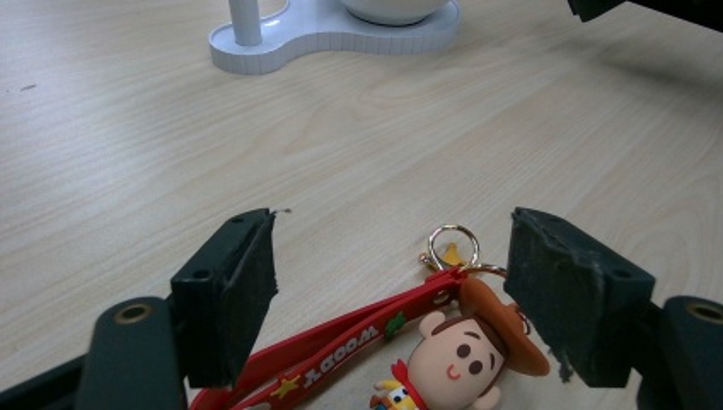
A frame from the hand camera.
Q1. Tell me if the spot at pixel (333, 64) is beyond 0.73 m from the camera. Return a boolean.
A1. False

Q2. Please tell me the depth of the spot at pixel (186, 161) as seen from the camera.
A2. 0.204 m

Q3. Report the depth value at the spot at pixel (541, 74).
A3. 0.316 m

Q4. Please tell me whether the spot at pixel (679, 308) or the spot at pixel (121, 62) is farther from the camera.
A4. The spot at pixel (121, 62)

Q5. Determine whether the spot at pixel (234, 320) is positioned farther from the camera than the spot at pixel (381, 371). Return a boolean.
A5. False

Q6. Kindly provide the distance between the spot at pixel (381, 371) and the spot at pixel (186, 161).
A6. 0.150 m

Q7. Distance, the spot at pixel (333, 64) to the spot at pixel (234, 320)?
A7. 0.259 m

